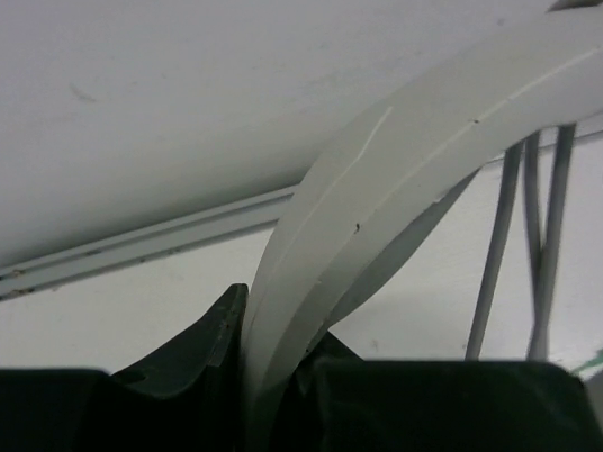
[INFO] which nearer the surface at (552, 82) or the surface at (285, 238): surface at (552, 82)
[INFO] depth of the surface at (596, 64) (cm): 6.7
[INFO] distance camera to the surface at (182, 11) (cm): 34.5
[INFO] proximity winner the surface at (574, 256) vs the surface at (325, 313): surface at (325, 313)
